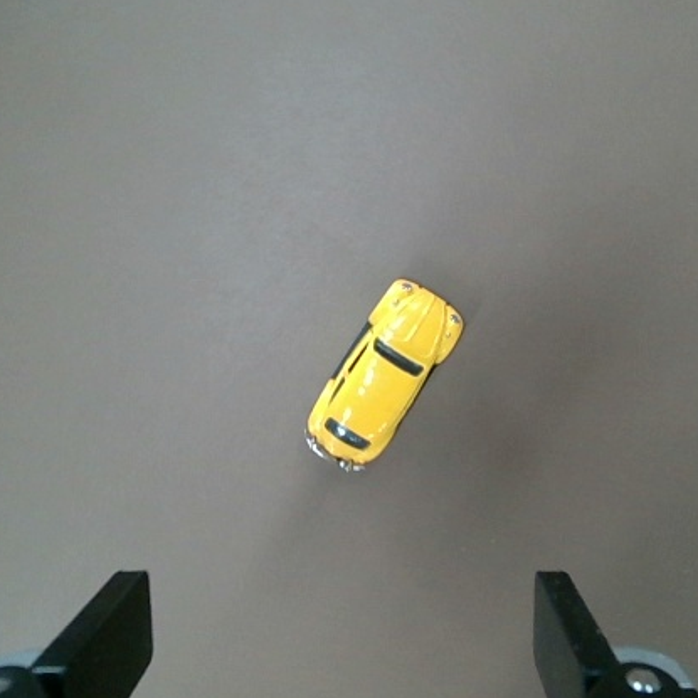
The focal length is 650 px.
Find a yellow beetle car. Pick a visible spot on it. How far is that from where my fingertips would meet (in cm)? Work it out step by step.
Where the fingertips would meet: pixel (344, 583), depth ≈ 16.4 cm
Yellow beetle car: pixel (411, 330), depth ≈ 34.9 cm
Ahead = object depth − fingertip depth = 34.9 − 16.4 = 18.5 cm
Right of the fingertips ≈ 2.4 cm
Down from the fingertips ≈ -6.6 cm
Straight-line distance = √(ahead² + right² + down²) = √(18.5² + 2.4² + (-6.6)²) = 19.8 cm
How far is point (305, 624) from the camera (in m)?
0.390
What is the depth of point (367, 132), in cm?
35.4
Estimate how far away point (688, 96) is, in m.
0.352
